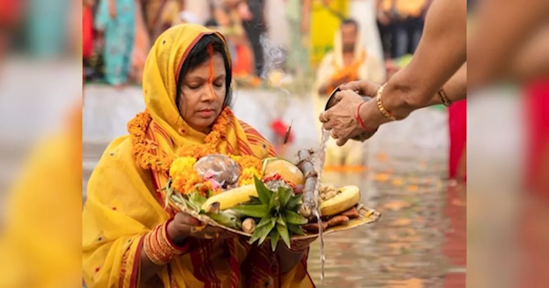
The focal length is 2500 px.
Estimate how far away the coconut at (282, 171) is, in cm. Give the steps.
Opposite edges: (263, 166), (304, 179)
Actual size ≈ 9.2 cm
Size in the image = √((304 − 263)² + (179 − 166)²) = 43 px
Depth = focal length × actual size / size in the image = 2500 × 9.2 / 43 = 534.9 cm
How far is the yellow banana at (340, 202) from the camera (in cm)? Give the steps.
Opposite edges: (320, 210), (359, 190)
Actual size ≈ 9.4 cm
Size in the image = √((359 − 320)² + (210 − 190)²) = 44 px
Depth = focal length × actual size / size in the image = 2500 × 9.4 / 44 = 534.1 cm
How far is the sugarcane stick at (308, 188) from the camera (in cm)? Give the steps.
Opposite edges: (306, 149), (310, 218)
Actual size ≈ 14.9 cm
Size in the image = √((310 − 306)² + (218 − 149)²) = 69 px
Depth = focal length × actual size / size in the image = 2500 × 14.9 / 69 = 539.9 cm
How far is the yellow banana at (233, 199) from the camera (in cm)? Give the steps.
Opposite edges: (201, 209), (256, 189)
Actual size ≈ 12.1 cm
Size in the image = √((256 − 201)² + (209 − 189)²) = 59 px
Depth = focal length × actual size / size in the image = 2500 × 12.1 / 59 = 512.7 cm
